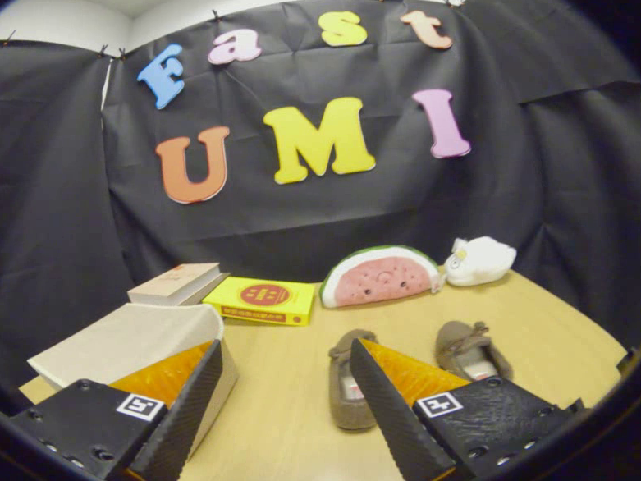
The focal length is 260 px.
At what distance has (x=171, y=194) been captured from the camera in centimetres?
93.5

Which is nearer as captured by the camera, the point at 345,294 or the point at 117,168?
the point at 345,294

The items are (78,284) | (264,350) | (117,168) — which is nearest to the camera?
(264,350)

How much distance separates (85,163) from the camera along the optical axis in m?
0.767

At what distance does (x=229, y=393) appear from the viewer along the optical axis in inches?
13.82

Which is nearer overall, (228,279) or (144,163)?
(228,279)

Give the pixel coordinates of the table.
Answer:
(277, 425)

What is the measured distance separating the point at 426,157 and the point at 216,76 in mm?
913

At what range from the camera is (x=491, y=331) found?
419 millimetres

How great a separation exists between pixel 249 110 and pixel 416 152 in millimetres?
640

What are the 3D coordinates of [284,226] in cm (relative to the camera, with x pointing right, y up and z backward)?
(-12.8, 5.5, -93.4)

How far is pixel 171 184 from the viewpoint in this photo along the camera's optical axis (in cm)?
92.9

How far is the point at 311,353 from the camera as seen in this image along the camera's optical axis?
0.474 m

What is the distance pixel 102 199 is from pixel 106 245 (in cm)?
24.0

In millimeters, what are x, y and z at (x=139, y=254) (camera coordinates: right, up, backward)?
(-796, -88, -979)

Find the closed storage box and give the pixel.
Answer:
(134, 347)

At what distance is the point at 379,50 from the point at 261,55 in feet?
1.584

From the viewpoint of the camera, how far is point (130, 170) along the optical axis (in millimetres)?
898

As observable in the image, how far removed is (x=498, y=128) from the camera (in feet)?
2.564
